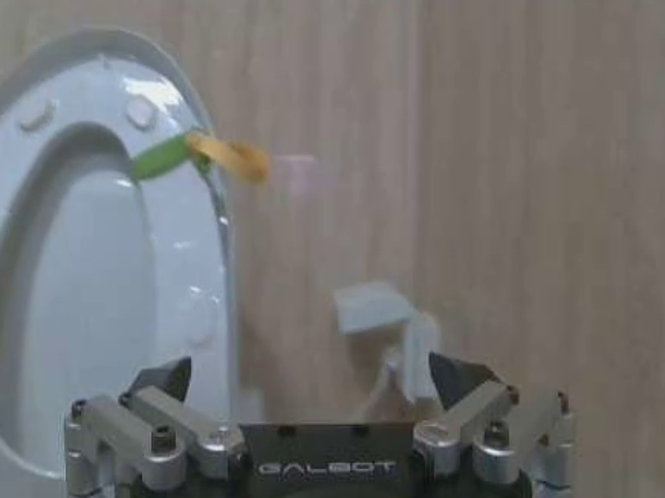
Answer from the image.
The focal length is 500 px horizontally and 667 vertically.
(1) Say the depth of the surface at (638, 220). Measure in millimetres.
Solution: Roughly 372 millimetres from the viewpoint.
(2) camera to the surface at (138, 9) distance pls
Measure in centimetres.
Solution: The camera is 84.7 centimetres from the surface at (138, 9).
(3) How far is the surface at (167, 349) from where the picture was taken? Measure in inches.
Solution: Roughly 20.9 inches from the viewpoint.
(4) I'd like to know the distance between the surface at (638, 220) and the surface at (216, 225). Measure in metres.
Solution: ~0.409 metres
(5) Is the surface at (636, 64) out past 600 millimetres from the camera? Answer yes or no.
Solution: No.
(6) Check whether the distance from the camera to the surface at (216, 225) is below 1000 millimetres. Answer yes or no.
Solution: Yes.
